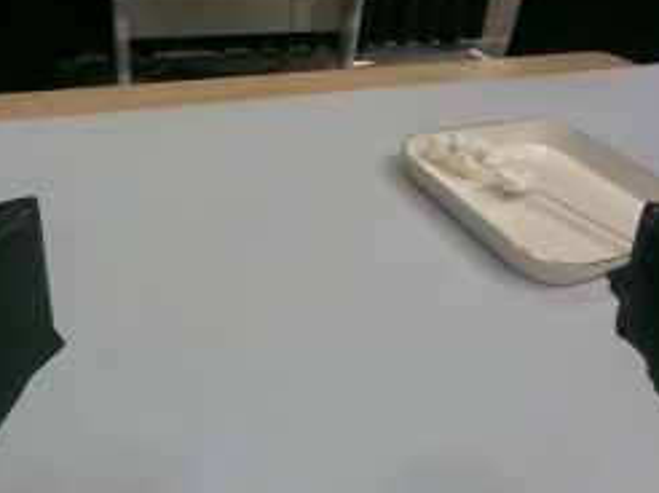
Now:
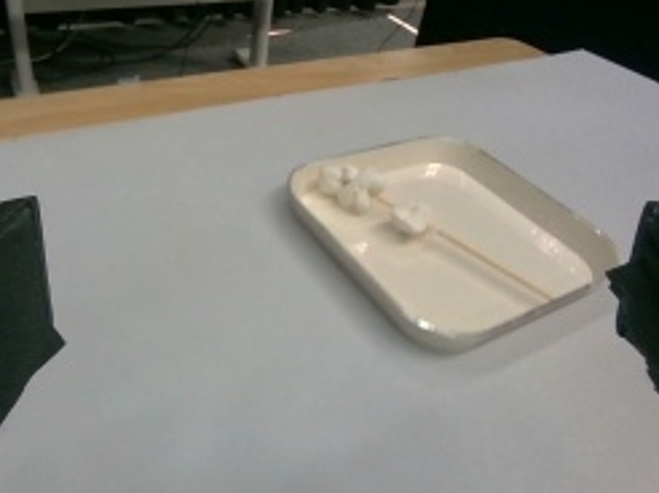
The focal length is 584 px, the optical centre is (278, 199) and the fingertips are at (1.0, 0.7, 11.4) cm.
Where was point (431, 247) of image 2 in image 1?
[533, 206]
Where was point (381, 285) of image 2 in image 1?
[493, 225]
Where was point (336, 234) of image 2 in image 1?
[448, 186]
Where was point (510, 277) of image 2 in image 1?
[610, 232]
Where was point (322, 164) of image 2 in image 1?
[431, 134]
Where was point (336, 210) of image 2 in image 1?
[444, 174]
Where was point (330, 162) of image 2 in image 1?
[438, 133]
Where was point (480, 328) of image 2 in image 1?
[587, 261]
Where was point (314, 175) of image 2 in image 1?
[423, 144]
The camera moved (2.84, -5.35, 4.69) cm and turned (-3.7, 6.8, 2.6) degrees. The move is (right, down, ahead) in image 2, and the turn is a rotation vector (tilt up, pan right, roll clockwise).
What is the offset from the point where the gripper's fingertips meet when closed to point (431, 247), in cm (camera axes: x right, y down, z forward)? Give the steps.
Match in image 1: (533, 206)
Lens distortion: small
Without the rotation = (533, 206) rotated by (3.7, -6.8, -2.6) degrees = (454, 159)
Parallax in y = 159 − 247 = -88 px
Pixels from centre = 159 − 199 = -40 px
Depth = (focal length × move down − pixels from centre × move ahead) / parallax = (584 × (-5.35) − (-40) × 4.69) / (-88) = (-3124.4 − (-187.6)) / (-88) = -2936.8 / (-88) = 33.4 cm
Right of the camera = (x − centre x) × depth / focal length = (431 − 278) × 33.4 / 584 = 8.8 cm
Down from the camera = (y − centre y) × depth / focal length = (247 − 199) × 33.4 / 584 = 2.7 cm
Offset = (right, down, depth) − fingertips = (8.8, 2.7, 33.4) − (1.0, 0.7, 11.4) = (7.8, 2.0, 22.0) cm
Between the fingers? no
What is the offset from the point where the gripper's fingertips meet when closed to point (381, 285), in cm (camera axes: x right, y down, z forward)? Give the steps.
Match in image 1: (493, 225)
Lens distortion: small
Without the rotation = (493, 225) rotated by (3.7, -6.8, -2.6) degrees = (417, 179)
Parallax in y = 179 − 285 = -106 px
Pixels from centre = 179 − 199 = -20 px
Depth = (focal length × move down − pixels from centre × move ahead) / parallax = (584 × (-5.35) − (-20) × 4.69) / (-106) = (-3124.4 − (-93.8)) / (-106) = -3030.6 / (-106) = 28.6 cm
Right of the camera = (x − centre x) × depth / focal length = (381 − 278) × 28.6 / 584 = 5.0 cm
Down from the camera = (y − centre y) × depth / focal length = (285 − 199) × 28.6 / 584 = 4.2 cm
Offset = (right, down, depth) − fingertips = (5.0, 4.2, 28.6) − (1.0, 0.7, 11.4) = (4.0, 3.5, 17.2) cm
Between the fingers? no
